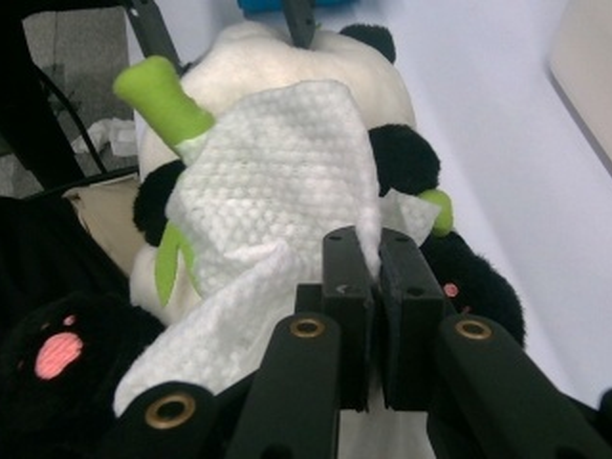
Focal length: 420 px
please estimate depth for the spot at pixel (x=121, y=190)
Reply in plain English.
Relative to the camera, the spot at pixel (x=121, y=190) sits at a depth of 42.0 centimeters.
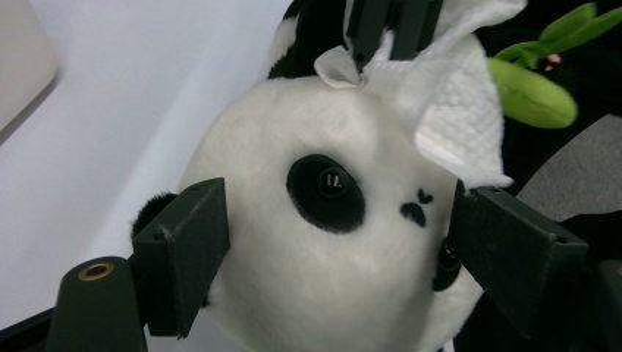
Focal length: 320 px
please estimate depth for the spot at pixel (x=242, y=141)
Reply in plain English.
Relative to the camera, the spot at pixel (x=242, y=141) sits at a depth of 10.1 centimeters.
